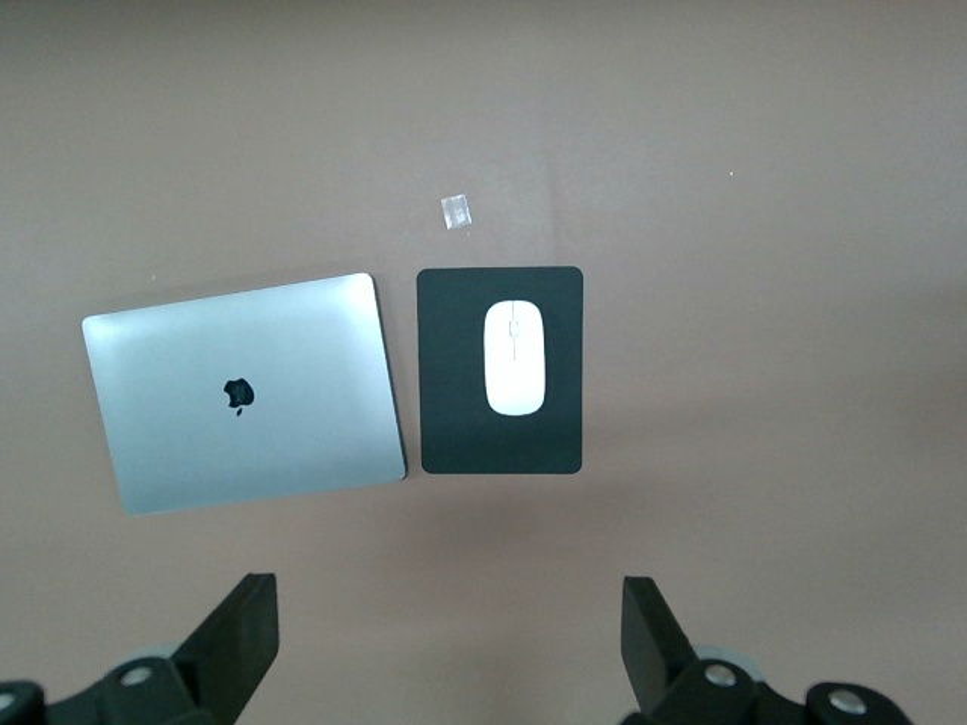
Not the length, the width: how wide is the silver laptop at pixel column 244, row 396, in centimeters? Looks like 21.1 centimeters.
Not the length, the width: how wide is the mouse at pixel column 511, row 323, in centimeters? Looks like 6.0 centimeters.
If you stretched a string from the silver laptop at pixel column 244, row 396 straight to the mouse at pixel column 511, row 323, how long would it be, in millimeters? Best guess: 280 millimeters.
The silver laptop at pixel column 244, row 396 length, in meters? around 0.306 meters
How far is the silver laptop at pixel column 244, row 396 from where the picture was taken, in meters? It's roughly 0.592 meters from the lens.
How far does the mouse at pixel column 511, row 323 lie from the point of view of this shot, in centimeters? It's 57.9 centimeters away.
